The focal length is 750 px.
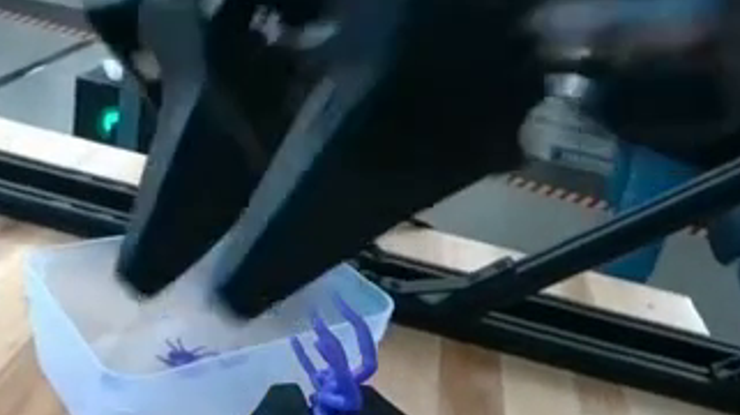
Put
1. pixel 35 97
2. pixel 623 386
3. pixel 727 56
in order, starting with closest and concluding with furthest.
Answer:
pixel 727 56, pixel 623 386, pixel 35 97

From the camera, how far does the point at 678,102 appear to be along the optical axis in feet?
0.555

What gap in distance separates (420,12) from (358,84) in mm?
19

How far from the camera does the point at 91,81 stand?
2122mm

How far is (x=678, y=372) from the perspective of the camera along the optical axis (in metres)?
0.552

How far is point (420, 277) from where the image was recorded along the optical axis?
1.976 feet

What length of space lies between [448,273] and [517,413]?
0.149 m

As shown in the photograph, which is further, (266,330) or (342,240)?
(266,330)

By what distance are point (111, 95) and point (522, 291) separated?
182.7cm

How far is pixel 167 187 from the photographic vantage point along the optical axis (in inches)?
7.28

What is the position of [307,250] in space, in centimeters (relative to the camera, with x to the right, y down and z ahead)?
(-1.4, 1.0, 16.6)

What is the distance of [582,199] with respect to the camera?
3661 mm

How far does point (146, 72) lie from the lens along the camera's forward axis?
0.823ft

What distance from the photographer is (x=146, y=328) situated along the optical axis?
0.467 m

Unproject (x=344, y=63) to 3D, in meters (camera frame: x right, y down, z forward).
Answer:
(-0.006, -0.031, 0.169)

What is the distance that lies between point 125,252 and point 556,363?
43.4cm
